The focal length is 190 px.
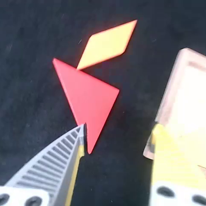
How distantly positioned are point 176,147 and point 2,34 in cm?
17.8

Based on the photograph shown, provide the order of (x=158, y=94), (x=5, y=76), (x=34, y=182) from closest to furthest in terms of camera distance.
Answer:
(x=34, y=182), (x=5, y=76), (x=158, y=94)

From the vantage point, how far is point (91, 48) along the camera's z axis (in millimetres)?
195

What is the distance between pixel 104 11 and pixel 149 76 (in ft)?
0.27

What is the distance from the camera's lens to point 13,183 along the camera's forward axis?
7.8 centimetres

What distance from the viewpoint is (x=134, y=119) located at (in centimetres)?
20.5

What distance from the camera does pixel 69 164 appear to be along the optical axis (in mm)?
94

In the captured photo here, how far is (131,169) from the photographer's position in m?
0.21

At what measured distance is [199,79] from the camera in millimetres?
215

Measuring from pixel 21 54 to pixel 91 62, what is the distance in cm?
6.8

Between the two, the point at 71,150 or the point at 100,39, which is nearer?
the point at 71,150

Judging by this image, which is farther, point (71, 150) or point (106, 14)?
point (106, 14)

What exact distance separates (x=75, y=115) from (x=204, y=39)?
0.537ft

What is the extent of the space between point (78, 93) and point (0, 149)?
0.295 feet

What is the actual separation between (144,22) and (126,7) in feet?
0.08

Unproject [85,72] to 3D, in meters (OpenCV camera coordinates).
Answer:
(-0.018, -0.031, 0.194)

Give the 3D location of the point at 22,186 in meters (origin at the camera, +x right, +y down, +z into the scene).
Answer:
(-0.032, 0.033, 0.077)

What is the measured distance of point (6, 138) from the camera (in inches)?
7.18

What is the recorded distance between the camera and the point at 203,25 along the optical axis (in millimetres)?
218

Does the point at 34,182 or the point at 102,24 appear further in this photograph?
the point at 102,24

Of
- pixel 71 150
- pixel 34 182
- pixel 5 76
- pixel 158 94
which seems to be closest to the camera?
pixel 34 182

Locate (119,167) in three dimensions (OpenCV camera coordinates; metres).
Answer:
(0.017, 0.066, 0.204)

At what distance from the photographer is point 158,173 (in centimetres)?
8.7
